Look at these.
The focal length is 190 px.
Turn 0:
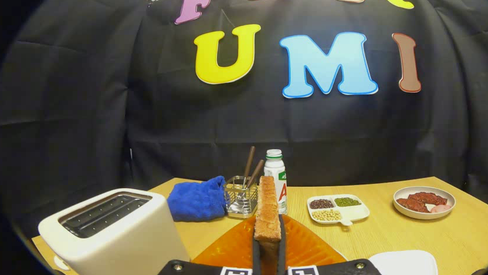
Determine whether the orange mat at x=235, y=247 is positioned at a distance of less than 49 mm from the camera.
No.
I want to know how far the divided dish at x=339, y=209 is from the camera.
446 mm.
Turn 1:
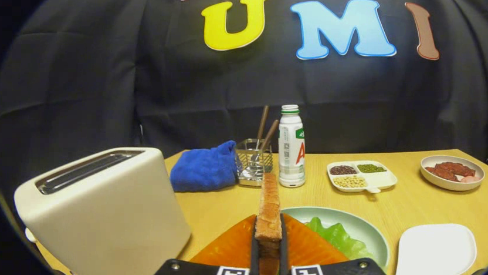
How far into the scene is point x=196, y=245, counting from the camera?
259 mm.
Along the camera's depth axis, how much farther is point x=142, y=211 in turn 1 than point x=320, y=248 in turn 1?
98 mm.
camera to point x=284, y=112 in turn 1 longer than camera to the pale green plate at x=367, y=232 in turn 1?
Yes.
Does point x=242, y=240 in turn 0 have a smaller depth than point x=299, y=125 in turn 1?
Yes.
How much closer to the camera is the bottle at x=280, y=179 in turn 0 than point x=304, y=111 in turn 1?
194 mm.
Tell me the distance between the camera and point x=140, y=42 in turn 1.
868 mm.
